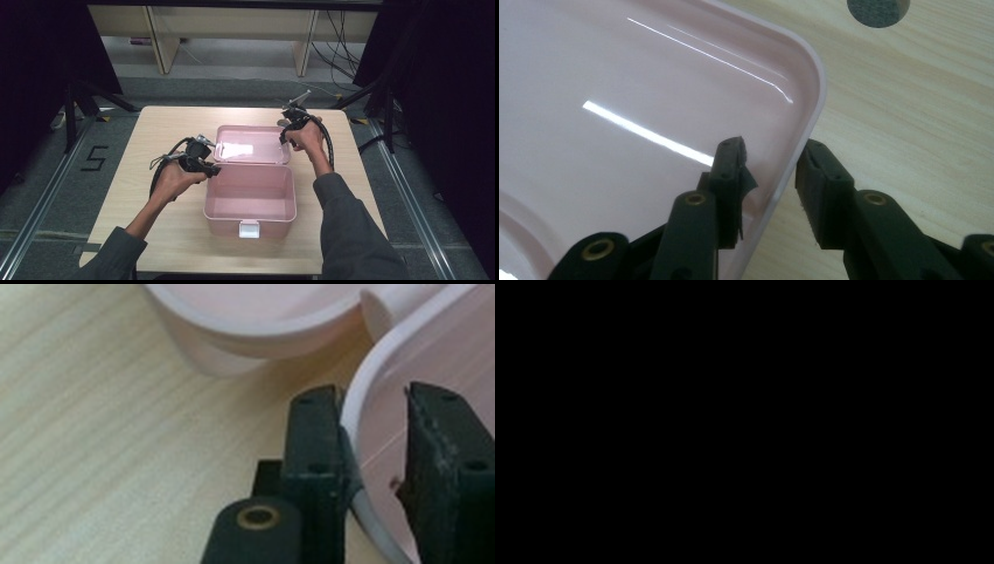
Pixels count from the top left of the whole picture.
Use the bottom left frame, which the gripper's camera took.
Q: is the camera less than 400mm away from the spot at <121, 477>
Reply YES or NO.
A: YES
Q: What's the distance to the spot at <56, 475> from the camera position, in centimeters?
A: 21.4cm
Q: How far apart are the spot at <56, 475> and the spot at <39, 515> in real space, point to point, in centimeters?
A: 1.5cm
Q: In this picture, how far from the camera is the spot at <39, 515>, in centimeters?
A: 21.0cm
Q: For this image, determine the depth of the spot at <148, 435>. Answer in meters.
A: 0.215m
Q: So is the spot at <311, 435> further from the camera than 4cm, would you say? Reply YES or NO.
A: YES
